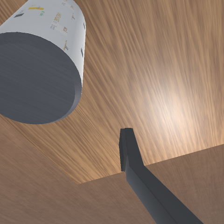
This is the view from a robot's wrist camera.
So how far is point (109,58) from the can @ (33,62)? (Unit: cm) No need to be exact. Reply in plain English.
Point (109,58) and the can @ (33,62) are 14 centimeters apart.
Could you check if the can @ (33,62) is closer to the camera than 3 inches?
no
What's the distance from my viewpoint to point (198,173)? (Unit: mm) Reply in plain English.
In camera coordinates, point (198,173) has a depth of 1829 millimeters.
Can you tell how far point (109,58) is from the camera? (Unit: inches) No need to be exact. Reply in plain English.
From the lens, point (109,58) is about 9 inches away.
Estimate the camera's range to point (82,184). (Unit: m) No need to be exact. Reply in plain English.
The distance between the lens and point (82,184) is 1.82 meters.
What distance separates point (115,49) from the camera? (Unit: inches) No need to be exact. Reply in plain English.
Point (115,49) lies at roughly 9 inches from the camera.
